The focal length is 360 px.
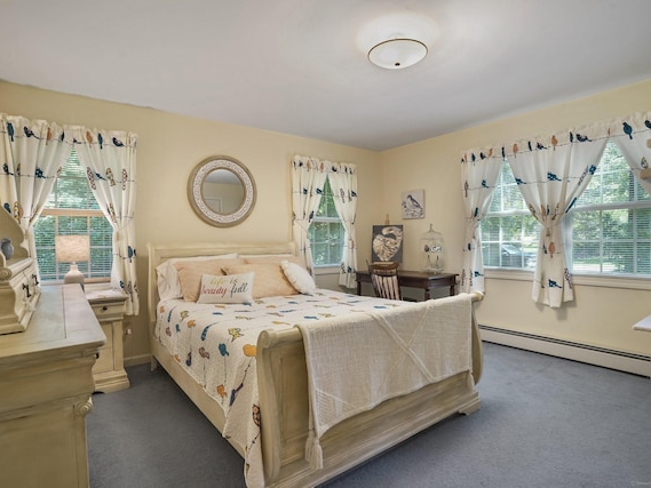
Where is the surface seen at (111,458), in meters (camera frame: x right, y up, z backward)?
(-1.14, -1.14, -1.91)

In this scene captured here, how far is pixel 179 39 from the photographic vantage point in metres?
2.25

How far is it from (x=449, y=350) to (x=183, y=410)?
5.91ft

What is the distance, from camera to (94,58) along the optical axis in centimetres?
246

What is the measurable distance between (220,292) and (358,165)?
2935 mm

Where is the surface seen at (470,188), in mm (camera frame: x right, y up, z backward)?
(1639, 632, -4057)

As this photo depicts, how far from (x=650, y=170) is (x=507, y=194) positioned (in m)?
2.09

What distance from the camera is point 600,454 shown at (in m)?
1.89

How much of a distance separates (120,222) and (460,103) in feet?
10.9

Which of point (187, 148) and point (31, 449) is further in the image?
point (187, 148)

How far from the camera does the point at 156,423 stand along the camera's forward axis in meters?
2.27

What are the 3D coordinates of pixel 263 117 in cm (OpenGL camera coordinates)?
(-64, 131, -371)

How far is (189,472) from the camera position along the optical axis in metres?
1.78

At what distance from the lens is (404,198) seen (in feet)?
16.1

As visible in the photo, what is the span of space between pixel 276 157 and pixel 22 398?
366 cm

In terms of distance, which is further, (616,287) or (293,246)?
(293,246)

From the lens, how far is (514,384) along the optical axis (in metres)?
2.82

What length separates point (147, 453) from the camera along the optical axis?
196cm

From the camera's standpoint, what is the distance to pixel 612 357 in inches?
121

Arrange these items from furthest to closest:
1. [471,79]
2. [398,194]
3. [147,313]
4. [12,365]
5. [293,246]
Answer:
[398,194]
[293,246]
[147,313]
[471,79]
[12,365]

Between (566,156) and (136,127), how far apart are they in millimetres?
4010

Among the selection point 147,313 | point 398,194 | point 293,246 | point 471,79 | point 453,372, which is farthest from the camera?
point 398,194
